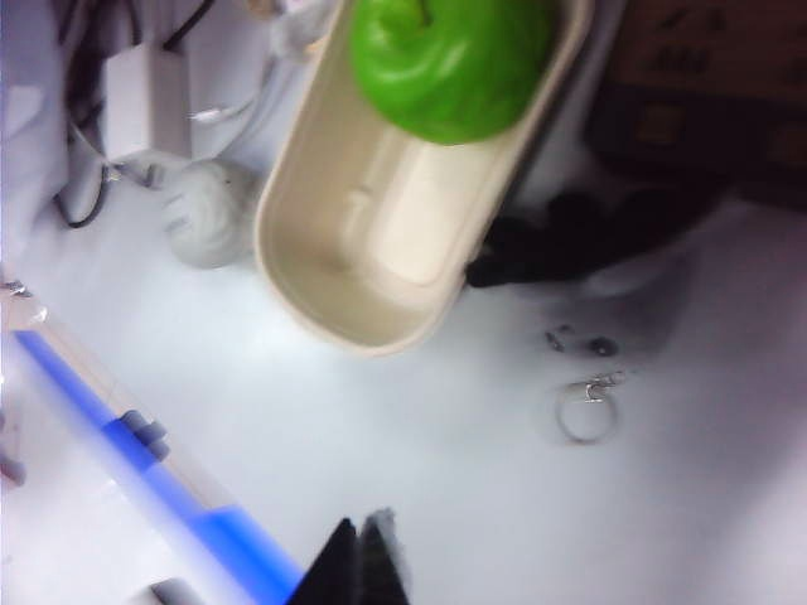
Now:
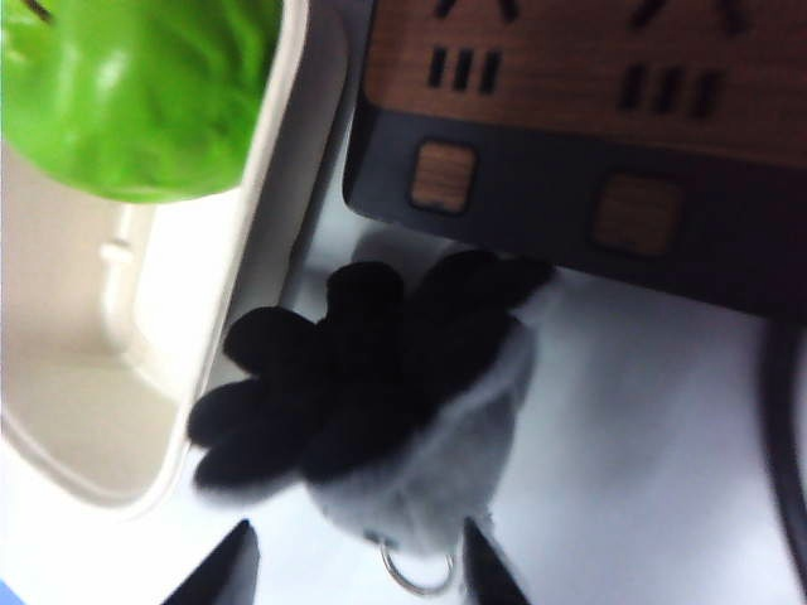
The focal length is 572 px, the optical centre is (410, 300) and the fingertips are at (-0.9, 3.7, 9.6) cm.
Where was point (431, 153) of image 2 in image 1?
[652, 110]
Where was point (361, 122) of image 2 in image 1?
[603, 93]
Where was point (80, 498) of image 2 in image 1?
[349, 341]
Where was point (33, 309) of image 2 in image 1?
[298, 226]
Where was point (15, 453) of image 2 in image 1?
[299, 313]
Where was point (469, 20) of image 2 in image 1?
[688, 31]
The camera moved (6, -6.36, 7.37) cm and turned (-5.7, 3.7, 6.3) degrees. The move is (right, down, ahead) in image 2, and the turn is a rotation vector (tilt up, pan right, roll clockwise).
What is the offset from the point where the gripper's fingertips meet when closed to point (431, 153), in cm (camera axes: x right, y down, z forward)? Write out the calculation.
In image 1: (652, 110)
Lens distortion: small
With the camera's turn undone = (652, 110) rotated by (5.7, -3.7, -6.3) degrees = (593, 26)
Shift in x = 593 − 431 = 162 px
Pixels from centre = 593 − 410 = 183 px
Depth = (focal length × move right − pixels from centre × move ahead) / shift = (572 × 6 − 183 × 7.37) / 162 = (3432 − 1348.71) / 162 = 2083.29 / 162 = 12.9 cm
Right of the camera = (x − centre x) × depth / focal length = (431 − 410) × 12.9 / 572 = 0.5 cm
Down from the camera = (y − centre y) × depth / focal length = (153 − 300) × 12.9 / 572 = -3.3 cm
From the fingertips = (right, down, depth) − fingertips = (0.5, -3.3, 12.9) − (-0.9, 3.7, 9.6) = (1.4, -7.0, 3.3) cm
Between the fingers? no
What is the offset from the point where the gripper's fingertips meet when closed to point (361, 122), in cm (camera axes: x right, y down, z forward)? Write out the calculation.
In image 1: (603, 93)
Lens distortion: small
With the camera's turn undone = (603, 93) rotated by (5.7, -3.7, -6.3) degrees = (543, 12)
Shift in x = 543 − 361 = 182 px
Pixels from centre = 543 − 410 = 133 px
Depth = (focal length × move right − pixels from centre × move ahead) / shift = (572 × 6 − 133 × 7.37) / 182 = (3432 − 980.21) / 182 = 2451.79 / 182 = 13.5 cm
Right of the camera = (x − centre x) × depth / focal length = (361 − 410) × 13.5 / 572 = -1.2 cm
Down from the camera = (y − centre y) × depth / focal length = (122 − 300) × 13.5 / 572 = -4.2 cm
From the fingertips = (right, down, depth) − fingertips = (-1.2, -4.2, 13.5) − (-0.9, 3.7, 9.6) = (-0.3, -7.9, 3.9) cm
Between the fingers? no
